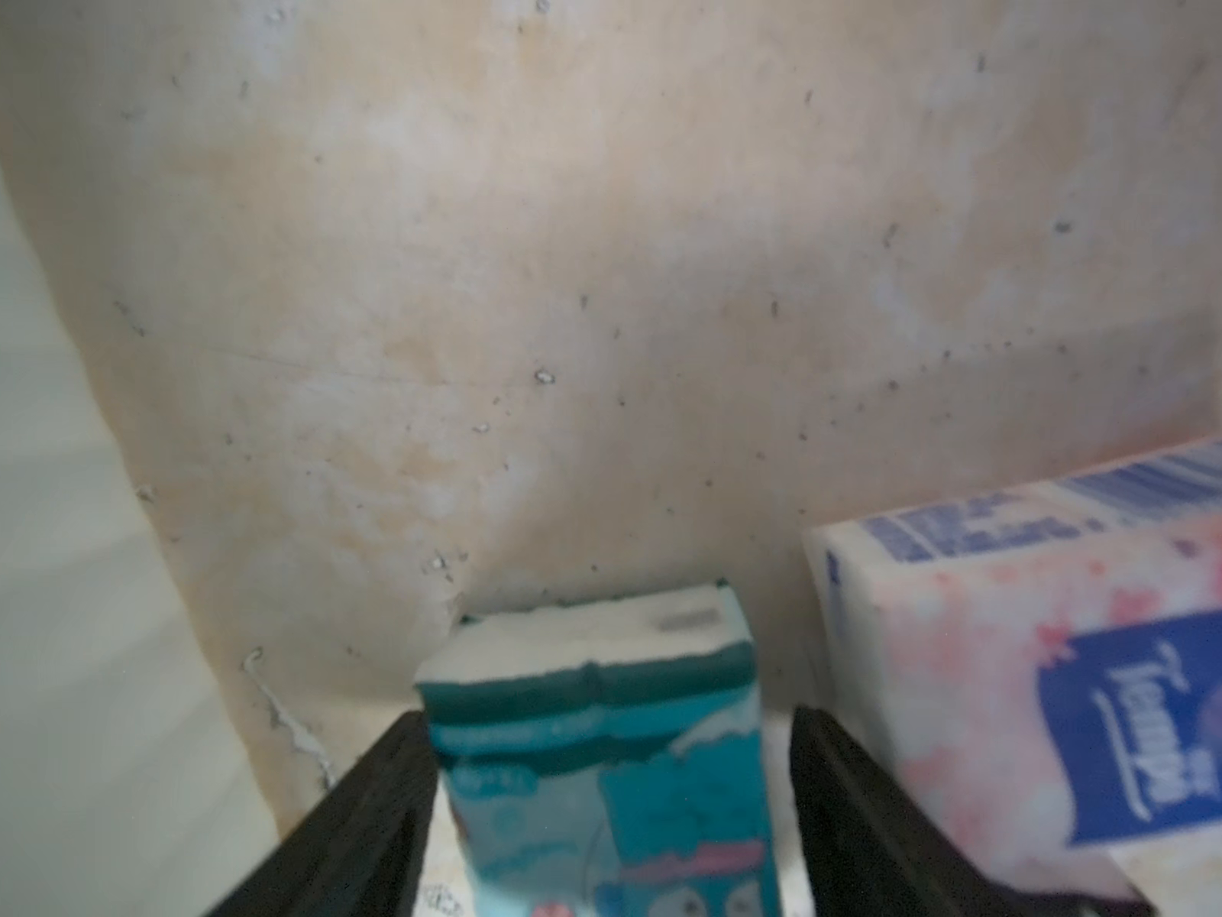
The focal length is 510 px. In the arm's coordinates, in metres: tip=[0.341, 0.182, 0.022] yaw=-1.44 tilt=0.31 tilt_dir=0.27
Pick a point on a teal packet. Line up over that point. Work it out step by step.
Teal packet: pixel (595, 745)
Spot straight below the gripper: (594, 742)
Gap right in the picture ~ 0.001 m
Gap up in the picture ~ 0.012 m
Picture right, in the arm's axes = (cos(yaw), sin(yaw)) = (cos(-1.44), sin(-1.44)) = (0.130, -0.991)
Picture up, in the arm's axes = (-sin(yaw), cos(yaw)) = (0.991, 0.130)
Move = gap right * picture right + gap up * picture up = 0.001 * (0.130, -0.991) + 0.012 * (0.991, 0.130) = (0.012, 0.001) m
New position = tip + move = (0.341, 0.182) + (0.012, 0.001) = (0.353, 0.183) m
Length of the move = sqrt(0.012**2 + 0.001**2) = 0.012 m
Lined up to begin with (within 0.02 m)? 0.012 < 0.02, so yes
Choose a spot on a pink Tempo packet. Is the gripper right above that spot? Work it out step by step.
Pink Tempo packet: pixel (1070, 675)
Spot straight below the gripper: (594, 742)
Gap right in the picture ~ 0.067 m
Gap up in the picture ~ 0.025 m
Picture right, in the arm's axes = (cos(yaw), sin(yaw)) = (cos(-1.44), sin(-1.44)) = (0.130, -0.991)
Picture up, in the arm's axes = (-sin(yaw), cos(yaw)) = (0.991, 0.130)
Move = gap right * picture right + gap up * picture up = 0.067 * (0.130, -0.991) + 0.025 * (0.991, 0.130) = (0.033, -0.063) m
New position = tip + move = (0.341, 0.182) + (0.033, -0.063) = (0.374, 0.119) m
Length of the move = sqrt(0.033**2 + (-0.063)**2) = 0.071 m
Lined up (within 0.02 m)? 0.071 >= 0.02, so no
